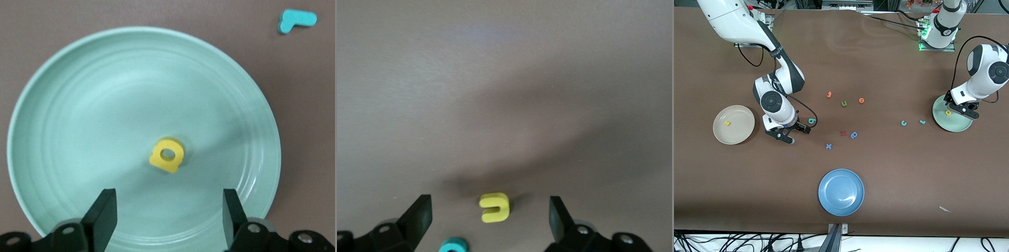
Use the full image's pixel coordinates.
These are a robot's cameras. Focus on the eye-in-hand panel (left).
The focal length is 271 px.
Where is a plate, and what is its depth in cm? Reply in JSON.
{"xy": [65, 110], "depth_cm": 20.7}
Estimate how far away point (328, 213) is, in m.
0.234
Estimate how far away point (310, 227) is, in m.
0.237
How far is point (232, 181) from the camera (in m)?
0.219
